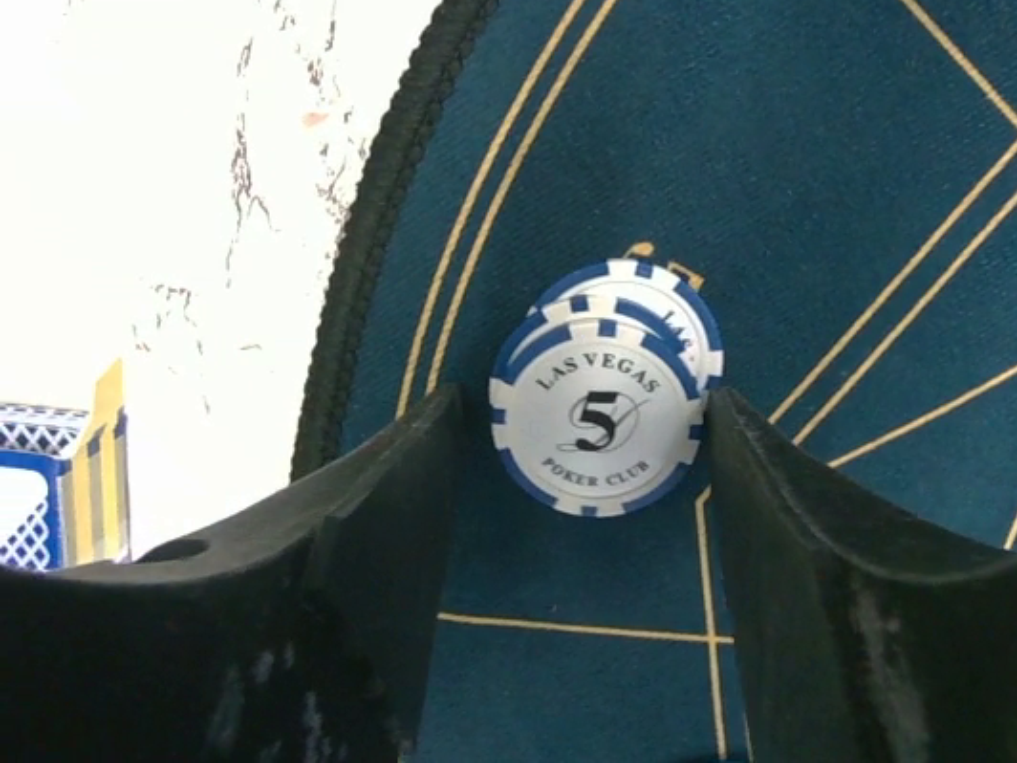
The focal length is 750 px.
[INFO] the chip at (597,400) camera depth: 13.8 centimetres
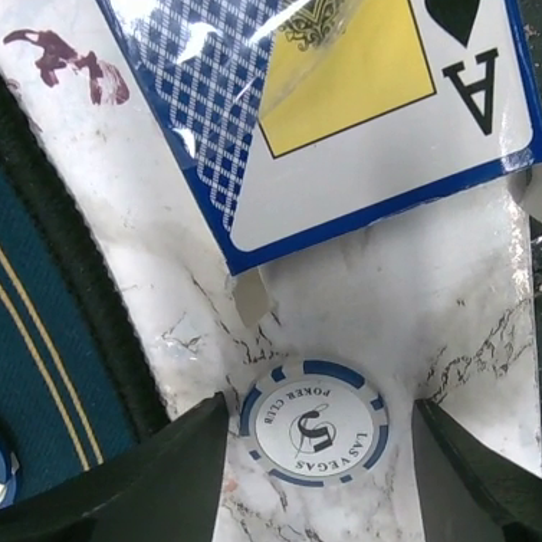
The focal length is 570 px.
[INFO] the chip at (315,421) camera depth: 15.4 centimetres
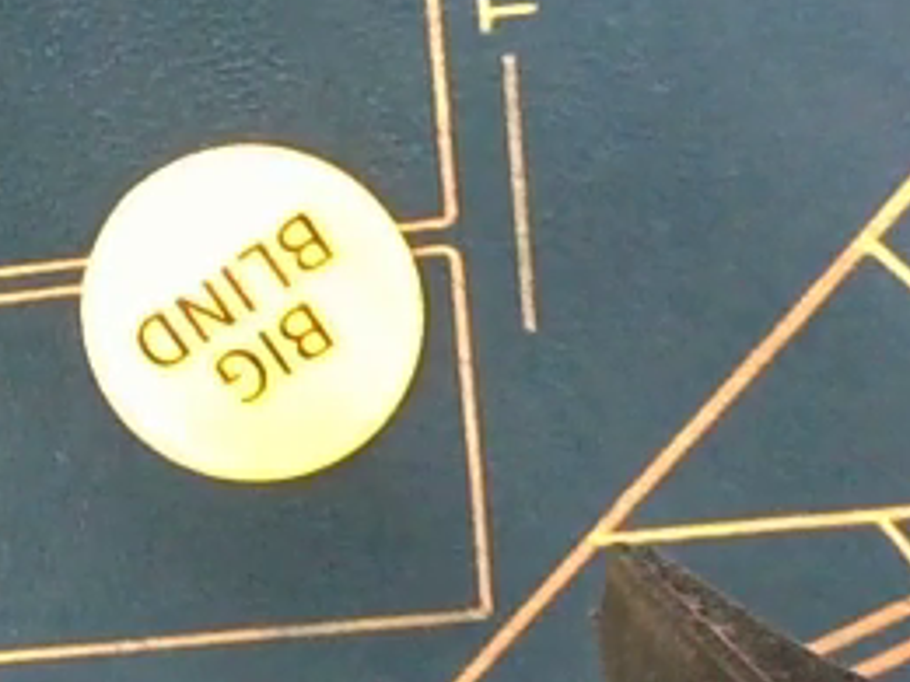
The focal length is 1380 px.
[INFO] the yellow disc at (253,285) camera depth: 20.3 centimetres
